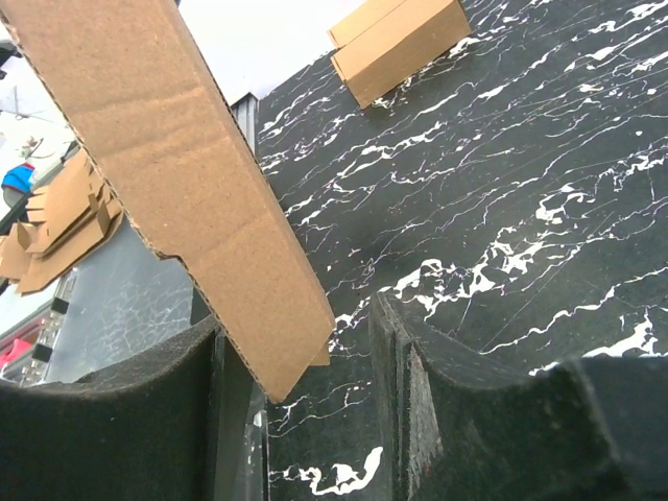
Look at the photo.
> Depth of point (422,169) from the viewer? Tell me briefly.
Along the camera's viewing axis, point (422,169) is 469 mm out.
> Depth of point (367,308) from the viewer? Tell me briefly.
Along the camera's viewing axis, point (367,308) is 408 mm out.
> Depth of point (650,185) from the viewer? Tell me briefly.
Along the camera's viewing axis, point (650,185) is 319 mm out.
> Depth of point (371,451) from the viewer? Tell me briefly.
Along the camera's viewing axis, point (371,451) is 331 mm out.
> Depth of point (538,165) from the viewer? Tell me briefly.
Along the camera's viewing axis, point (538,165) is 386 mm out.
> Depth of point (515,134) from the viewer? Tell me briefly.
Along the camera's viewing axis, point (515,134) is 421 mm out.
